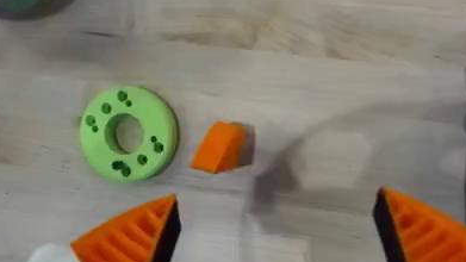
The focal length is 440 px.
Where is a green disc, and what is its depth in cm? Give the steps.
Location: (126, 103)
Edges: (80, 134), (176, 134)
Apparent size = 176 - 80 = 96 px
Real size ~ 9.1 cm
Distance = focal length * real size / apparent size = 440 * 9.1 / 96 = 41.7 cm
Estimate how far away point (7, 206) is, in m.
0.440
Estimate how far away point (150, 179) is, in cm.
42.1
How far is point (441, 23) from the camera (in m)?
0.384
